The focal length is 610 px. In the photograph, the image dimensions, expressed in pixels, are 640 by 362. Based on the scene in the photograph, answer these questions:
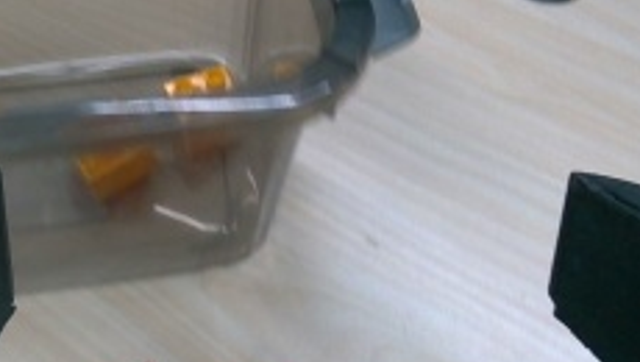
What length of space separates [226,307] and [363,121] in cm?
11.8

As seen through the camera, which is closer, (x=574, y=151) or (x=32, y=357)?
(x=32, y=357)

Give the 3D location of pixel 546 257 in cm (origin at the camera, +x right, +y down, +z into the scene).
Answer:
(9.6, 3.3, 28.1)

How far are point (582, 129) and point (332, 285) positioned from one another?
15.5 centimetres

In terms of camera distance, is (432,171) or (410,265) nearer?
(410,265)

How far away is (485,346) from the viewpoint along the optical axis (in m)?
0.256

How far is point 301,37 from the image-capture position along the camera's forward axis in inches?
7.77

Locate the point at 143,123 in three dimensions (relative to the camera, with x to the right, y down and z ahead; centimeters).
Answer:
(-4.1, -1.3, 13.6)

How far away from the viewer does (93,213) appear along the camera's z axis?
25.6cm

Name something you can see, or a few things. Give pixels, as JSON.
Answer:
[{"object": "orange brick", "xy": [115, 165]}]

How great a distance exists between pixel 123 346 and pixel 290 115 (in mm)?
142

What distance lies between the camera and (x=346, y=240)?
10.75 inches

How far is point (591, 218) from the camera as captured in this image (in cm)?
9.0

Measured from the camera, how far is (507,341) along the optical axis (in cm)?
25.9

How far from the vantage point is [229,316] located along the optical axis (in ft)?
0.813

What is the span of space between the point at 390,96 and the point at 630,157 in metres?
0.116

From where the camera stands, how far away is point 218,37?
0.307 meters

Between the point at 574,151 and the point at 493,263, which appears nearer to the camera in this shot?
the point at 493,263
